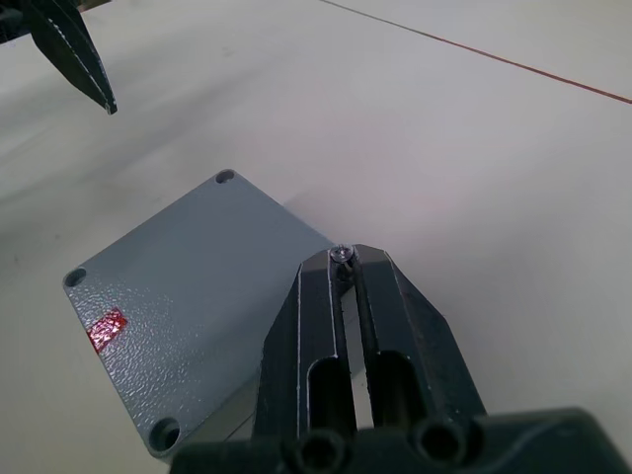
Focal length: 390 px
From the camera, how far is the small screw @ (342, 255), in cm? I'd estimate 10.5 cm.
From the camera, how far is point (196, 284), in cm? I'd estimate 11.9 cm.
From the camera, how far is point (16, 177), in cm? I'd estimate 25.3 cm.
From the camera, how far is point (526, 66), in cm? I'd estimate 25.9 cm.
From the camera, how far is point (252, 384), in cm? I'd estimate 9.8 cm.
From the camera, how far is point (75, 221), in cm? I'd estimate 21.9 cm.
